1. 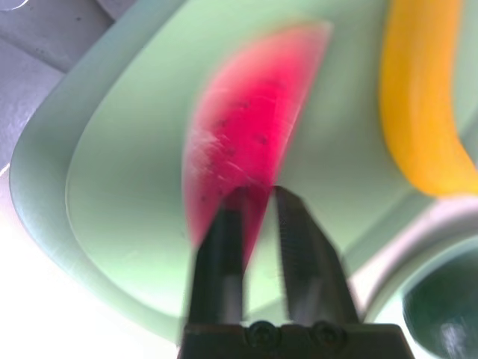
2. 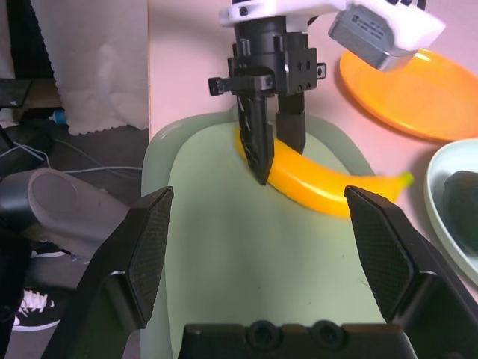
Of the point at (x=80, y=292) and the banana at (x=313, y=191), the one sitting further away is the banana at (x=313, y=191).
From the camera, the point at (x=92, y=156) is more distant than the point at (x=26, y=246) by 687 millimetres.
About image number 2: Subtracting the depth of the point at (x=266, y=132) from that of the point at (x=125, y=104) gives 899 millimetres.
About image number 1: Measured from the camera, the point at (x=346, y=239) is 208 millimetres away.
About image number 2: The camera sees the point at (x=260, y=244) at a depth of 238 millimetres.
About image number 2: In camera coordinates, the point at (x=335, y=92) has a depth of 376 millimetres.
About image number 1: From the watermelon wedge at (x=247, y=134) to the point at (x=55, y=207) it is 124 millimetres.
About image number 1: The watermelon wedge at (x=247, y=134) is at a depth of 141 millimetres.
